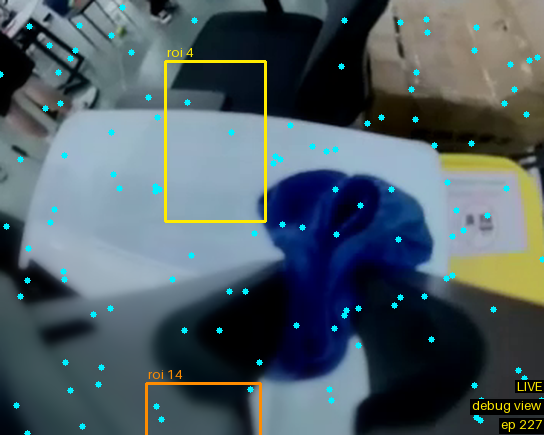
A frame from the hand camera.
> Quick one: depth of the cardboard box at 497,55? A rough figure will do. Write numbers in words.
thirty-three centimetres
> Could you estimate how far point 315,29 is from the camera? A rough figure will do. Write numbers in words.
fifty-four centimetres
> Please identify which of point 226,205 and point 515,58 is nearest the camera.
point 226,205
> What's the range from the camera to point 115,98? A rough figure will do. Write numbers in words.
one hundred forty-one centimetres
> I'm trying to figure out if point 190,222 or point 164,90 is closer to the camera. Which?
point 190,222
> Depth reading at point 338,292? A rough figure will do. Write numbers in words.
eleven centimetres
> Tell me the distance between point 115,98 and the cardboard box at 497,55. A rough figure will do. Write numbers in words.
two hundred twelve centimetres
